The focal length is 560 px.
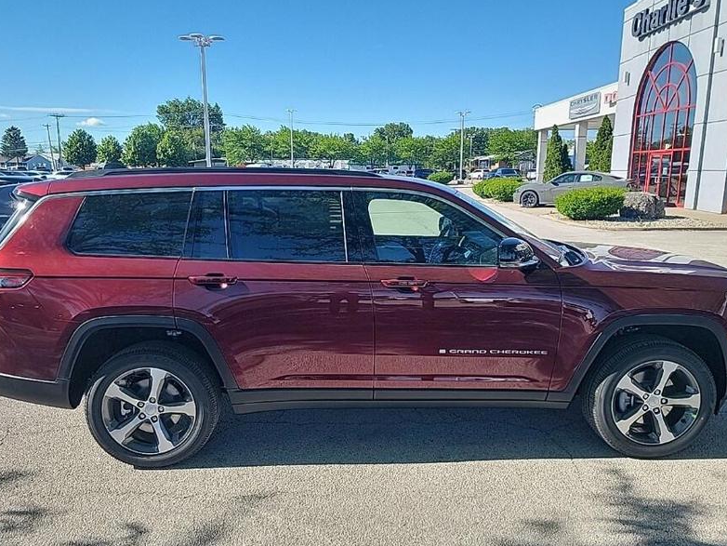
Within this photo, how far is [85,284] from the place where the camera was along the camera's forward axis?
327 cm

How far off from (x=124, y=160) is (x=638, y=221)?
228ft

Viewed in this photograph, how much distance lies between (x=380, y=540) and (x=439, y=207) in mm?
1956

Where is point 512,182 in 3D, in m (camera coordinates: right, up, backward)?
(7.35, 4.42, -27.81)

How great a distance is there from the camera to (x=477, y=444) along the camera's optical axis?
377 cm

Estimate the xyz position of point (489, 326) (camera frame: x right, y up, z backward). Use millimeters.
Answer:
(759, -320, -3376)

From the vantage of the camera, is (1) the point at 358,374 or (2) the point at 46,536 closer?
(2) the point at 46,536

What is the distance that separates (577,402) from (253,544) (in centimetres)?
283

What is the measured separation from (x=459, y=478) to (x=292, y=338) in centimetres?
131

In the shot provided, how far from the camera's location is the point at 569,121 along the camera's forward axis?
4075 centimetres

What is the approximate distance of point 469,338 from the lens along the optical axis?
11.1 ft

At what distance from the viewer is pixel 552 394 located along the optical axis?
351cm

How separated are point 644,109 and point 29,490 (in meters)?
28.7

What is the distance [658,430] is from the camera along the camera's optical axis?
11.5ft

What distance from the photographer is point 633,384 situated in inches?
137

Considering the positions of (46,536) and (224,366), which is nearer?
(46,536)

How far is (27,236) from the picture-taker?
334 centimetres

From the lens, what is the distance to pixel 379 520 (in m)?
2.92

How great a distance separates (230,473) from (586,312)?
2.37 meters

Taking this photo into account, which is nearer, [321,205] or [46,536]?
[46,536]

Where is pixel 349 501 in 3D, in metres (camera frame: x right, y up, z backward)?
(-0.08, -1.27, -3.09)
